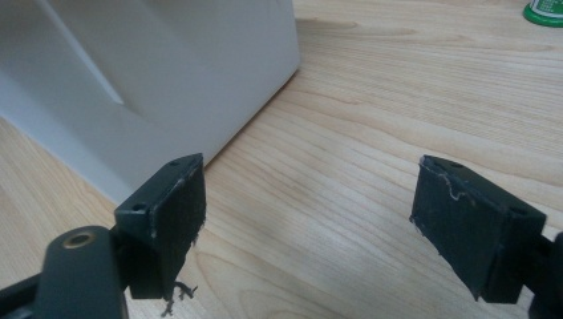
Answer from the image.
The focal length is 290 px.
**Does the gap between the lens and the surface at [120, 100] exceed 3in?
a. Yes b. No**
a

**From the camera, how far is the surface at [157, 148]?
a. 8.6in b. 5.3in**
b

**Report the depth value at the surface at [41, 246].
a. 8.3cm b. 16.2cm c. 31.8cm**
b

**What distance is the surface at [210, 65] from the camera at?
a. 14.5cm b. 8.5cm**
a

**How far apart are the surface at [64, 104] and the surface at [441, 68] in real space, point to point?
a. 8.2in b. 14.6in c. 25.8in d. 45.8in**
a

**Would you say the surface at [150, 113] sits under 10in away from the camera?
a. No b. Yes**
b

